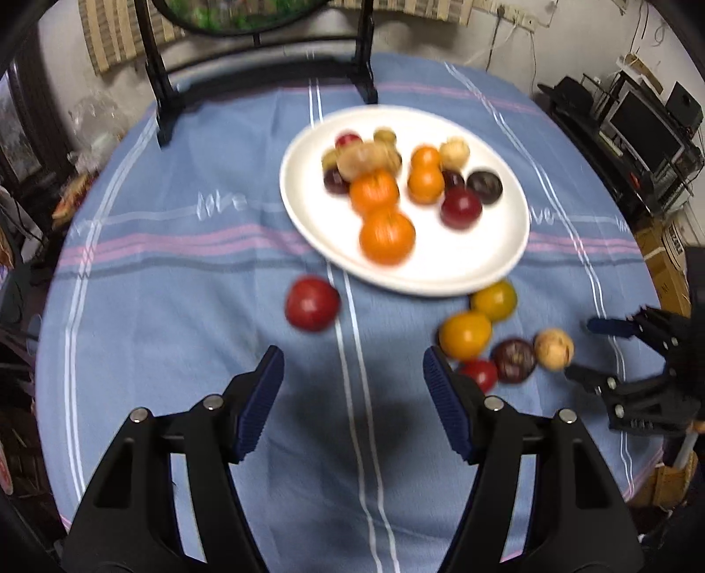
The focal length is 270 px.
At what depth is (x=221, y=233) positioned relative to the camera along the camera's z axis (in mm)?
232

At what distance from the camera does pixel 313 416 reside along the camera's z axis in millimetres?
173

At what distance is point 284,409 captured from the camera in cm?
17.3

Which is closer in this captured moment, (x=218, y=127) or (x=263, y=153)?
(x=263, y=153)

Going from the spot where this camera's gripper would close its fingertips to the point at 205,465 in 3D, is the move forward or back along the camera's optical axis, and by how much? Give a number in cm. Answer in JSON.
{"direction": "back", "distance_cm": 8.4}

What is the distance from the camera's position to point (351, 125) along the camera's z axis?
287 mm

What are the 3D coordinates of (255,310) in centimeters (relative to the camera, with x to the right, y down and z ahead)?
(-7.7, 2.4, 20.5)

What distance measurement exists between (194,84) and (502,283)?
1.688ft

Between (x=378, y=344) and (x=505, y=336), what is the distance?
0.377 feet

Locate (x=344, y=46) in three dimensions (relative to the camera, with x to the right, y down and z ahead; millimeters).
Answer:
(-19, -600, 504)

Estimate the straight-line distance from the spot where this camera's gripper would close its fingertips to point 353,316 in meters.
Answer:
0.08

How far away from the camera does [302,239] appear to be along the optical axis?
239 mm

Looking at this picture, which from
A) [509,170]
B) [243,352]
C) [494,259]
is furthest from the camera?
[509,170]

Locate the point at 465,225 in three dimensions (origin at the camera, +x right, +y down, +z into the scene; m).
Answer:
(0.104, -0.050, 0.232)

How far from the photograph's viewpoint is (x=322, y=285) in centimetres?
18.6

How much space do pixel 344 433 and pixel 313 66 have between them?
0.49 m

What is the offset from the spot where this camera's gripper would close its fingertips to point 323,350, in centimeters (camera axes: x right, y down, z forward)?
(-2.1, 1.8, 6.6)

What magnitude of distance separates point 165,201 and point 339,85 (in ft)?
1.14

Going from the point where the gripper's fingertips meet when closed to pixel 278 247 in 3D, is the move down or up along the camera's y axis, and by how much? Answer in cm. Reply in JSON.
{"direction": "up", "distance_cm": 6.2}

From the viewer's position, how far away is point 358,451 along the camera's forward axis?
16.3 cm

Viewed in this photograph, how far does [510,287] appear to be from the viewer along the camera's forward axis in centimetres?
19.6

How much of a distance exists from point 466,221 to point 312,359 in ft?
0.58

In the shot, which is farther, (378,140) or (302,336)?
(378,140)

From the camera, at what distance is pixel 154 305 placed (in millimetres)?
195

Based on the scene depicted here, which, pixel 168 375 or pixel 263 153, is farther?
pixel 263 153

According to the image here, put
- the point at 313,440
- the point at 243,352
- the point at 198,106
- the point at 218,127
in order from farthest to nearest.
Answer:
the point at 198,106 → the point at 218,127 → the point at 243,352 → the point at 313,440

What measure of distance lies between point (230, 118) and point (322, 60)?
6.94 inches
